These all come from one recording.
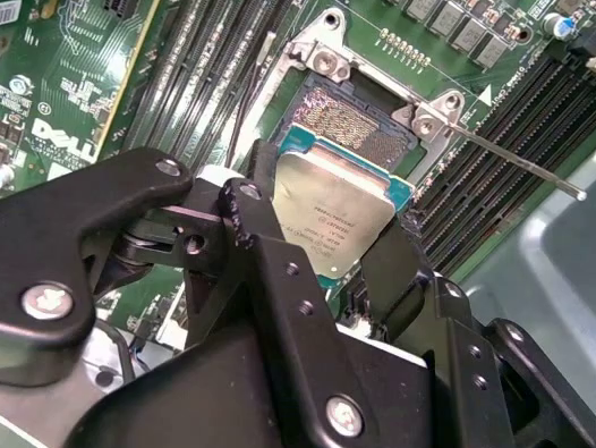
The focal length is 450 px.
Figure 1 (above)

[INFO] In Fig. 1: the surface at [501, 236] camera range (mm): 204
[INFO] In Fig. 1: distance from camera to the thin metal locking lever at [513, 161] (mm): 135
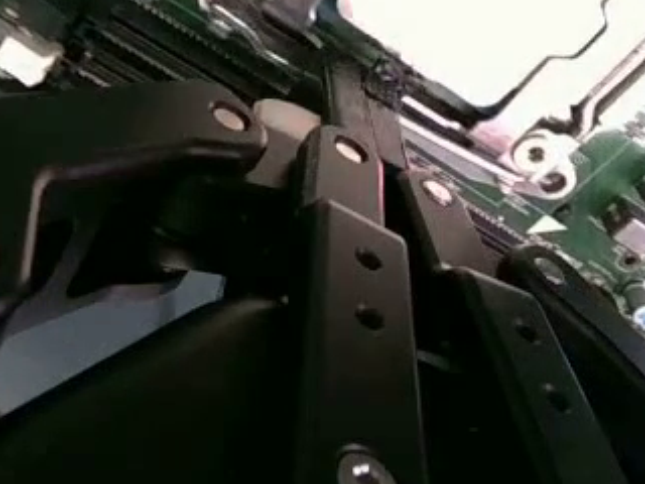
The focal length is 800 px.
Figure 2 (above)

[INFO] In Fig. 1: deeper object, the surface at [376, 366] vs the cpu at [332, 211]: cpu at [332, 211]
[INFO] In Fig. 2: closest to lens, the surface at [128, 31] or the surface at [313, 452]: surface at [313, 452]
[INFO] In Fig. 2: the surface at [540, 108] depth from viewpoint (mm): 155
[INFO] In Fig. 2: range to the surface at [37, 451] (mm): 63
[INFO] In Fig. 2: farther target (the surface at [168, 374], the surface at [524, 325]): surface at [524, 325]
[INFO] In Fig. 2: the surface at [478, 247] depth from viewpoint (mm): 118
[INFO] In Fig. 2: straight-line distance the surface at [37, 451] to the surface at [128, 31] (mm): 99
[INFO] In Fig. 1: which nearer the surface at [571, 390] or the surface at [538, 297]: surface at [571, 390]
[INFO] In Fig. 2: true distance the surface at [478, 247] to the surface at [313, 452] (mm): 59
